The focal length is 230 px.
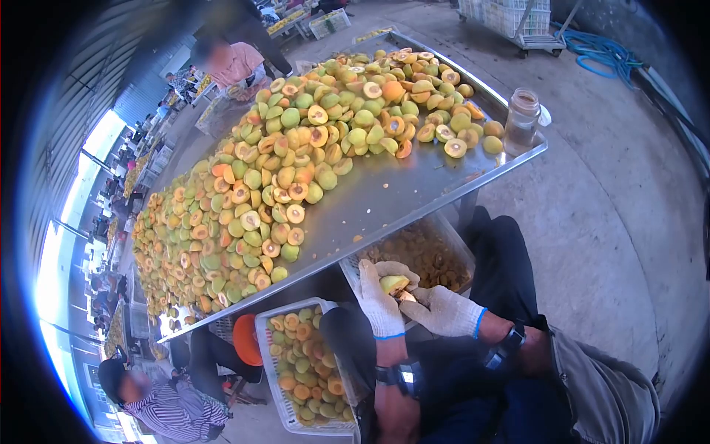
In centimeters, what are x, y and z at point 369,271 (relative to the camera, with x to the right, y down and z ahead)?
(-1.0, 6.8, 36.6)

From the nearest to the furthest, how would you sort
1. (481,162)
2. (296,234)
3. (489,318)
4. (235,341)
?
(489,318)
(481,162)
(296,234)
(235,341)

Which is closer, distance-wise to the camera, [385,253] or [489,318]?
[489,318]

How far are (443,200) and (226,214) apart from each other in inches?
26.07

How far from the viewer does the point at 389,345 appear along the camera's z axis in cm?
34.8

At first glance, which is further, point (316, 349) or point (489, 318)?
point (316, 349)

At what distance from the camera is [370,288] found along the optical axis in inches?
13.97

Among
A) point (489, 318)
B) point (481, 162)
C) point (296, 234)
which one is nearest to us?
point (489, 318)

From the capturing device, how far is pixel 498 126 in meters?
0.577

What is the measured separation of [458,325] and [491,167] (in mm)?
450

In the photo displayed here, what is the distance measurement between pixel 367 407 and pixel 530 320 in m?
0.396

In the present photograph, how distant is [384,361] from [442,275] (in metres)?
0.512

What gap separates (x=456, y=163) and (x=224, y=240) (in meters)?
0.760

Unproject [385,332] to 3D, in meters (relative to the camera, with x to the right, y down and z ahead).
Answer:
(0.015, 0.170, 0.347)

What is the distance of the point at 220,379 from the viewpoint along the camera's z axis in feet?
2.675

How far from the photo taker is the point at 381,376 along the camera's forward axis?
336mm

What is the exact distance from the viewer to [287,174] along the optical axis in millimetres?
642

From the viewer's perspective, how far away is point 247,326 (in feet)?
2.848

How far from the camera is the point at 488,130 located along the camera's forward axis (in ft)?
1.900

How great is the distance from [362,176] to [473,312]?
20.40 inches

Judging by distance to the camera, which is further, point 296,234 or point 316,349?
point 316,349

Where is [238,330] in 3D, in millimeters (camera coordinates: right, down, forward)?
(-655, 486, 863)

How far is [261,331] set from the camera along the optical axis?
791mm
